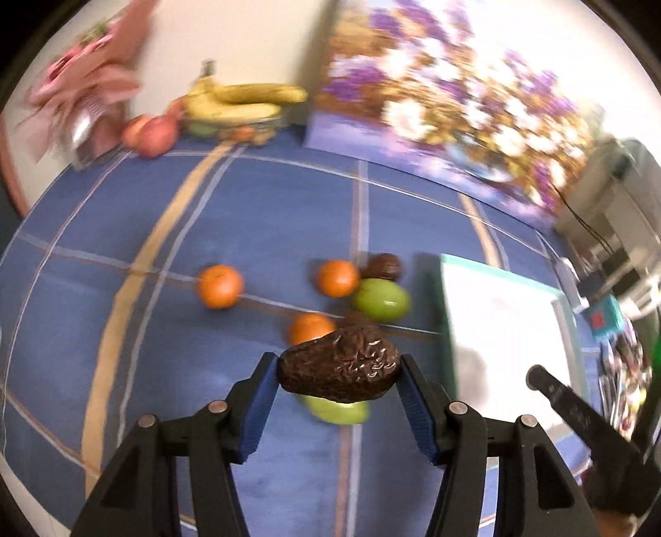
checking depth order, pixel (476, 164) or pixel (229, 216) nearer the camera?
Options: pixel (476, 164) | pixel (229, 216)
pixel (229, 216)
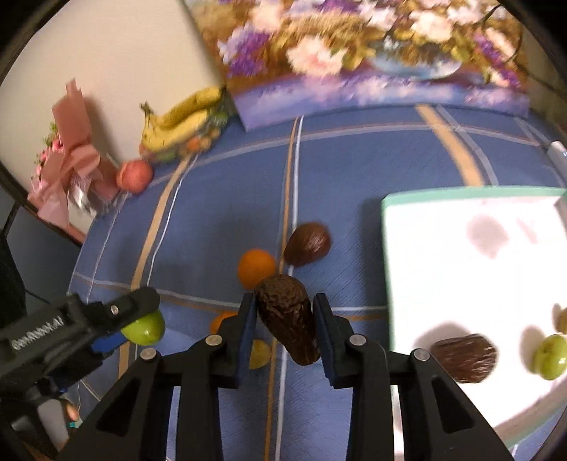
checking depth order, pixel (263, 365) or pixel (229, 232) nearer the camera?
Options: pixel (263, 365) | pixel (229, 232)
pixel (263, 365)
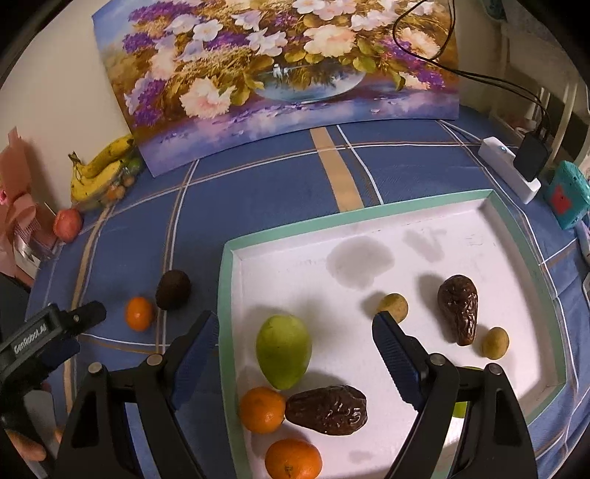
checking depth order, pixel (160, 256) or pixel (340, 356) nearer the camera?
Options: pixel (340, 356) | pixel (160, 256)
pixel (340, 356)
